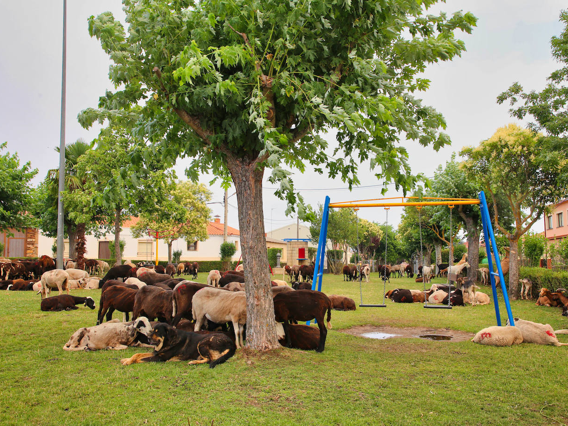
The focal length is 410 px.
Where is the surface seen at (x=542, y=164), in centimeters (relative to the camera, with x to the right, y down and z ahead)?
(824, -155, 1305)

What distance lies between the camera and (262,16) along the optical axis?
5.64 metres

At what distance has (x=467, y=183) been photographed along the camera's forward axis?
63.6 ft

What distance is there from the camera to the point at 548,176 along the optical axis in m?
14.8

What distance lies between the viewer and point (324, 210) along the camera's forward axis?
9.16 meters

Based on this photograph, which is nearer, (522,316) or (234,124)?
(234,124)

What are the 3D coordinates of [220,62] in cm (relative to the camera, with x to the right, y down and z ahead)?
(-82, -196, 529)

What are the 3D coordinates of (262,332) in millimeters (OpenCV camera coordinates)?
(-336, 1865, 6365)

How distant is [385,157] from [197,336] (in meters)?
3.74

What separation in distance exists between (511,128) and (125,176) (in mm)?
14149

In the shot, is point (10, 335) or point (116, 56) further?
point (10, 335)

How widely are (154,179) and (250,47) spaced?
1684 cm

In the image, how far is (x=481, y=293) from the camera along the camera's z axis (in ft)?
48.2

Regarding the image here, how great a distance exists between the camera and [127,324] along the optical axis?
707 cm

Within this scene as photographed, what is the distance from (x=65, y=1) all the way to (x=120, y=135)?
6781 millimetres

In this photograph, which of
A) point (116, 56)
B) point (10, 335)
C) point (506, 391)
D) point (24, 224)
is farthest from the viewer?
point (24, 224)

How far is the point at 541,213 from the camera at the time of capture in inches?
604

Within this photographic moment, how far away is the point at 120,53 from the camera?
580cm

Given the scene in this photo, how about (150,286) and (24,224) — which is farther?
(24,224)

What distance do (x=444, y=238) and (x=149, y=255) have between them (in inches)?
1188

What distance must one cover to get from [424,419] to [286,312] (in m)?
3.32

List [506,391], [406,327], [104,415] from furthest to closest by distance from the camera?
[406,327], [506,391], [104,415]

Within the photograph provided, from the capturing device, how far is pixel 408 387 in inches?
191
